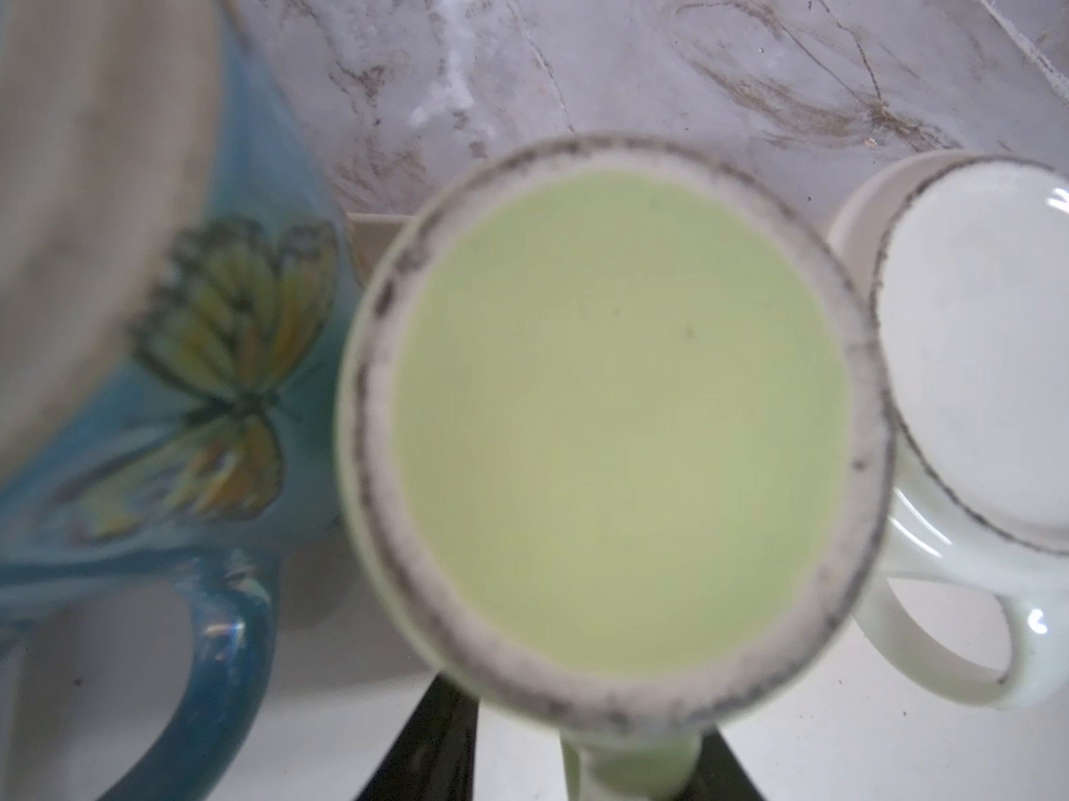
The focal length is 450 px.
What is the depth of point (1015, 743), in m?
0.15
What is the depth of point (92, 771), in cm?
11.3
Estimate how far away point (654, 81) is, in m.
0.18
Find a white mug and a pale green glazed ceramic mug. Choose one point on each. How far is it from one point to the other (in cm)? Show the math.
White mug: pixel (1032, 326), depth ≈ 7.9 cm
Pale green glazed ceramic mug: pixel (649, 719), depth ≈ 4.7 cm
Difference in the image plane ≈ 8.6 cm
Depth difference = 7.9 - 4.7 = 3.2 cm
Straight-line distance = sqrt(difference in the image plane^2 + depth difference^2) = sqrt(8.6^2 + 3.2^2) = 9.2 cm
